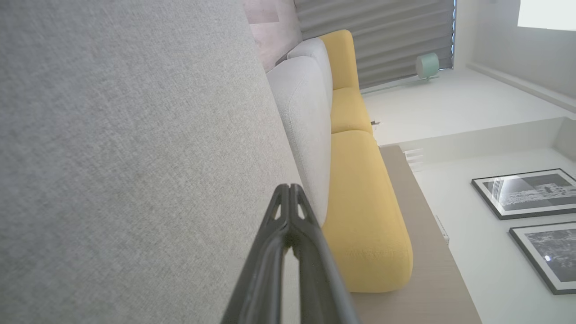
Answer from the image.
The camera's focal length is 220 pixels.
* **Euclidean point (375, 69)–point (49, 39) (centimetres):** 391
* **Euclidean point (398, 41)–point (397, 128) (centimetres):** 183
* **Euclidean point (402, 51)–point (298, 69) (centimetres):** 296
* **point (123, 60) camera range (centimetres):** 13
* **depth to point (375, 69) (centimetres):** 338
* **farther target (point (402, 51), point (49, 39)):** point (402, 51)
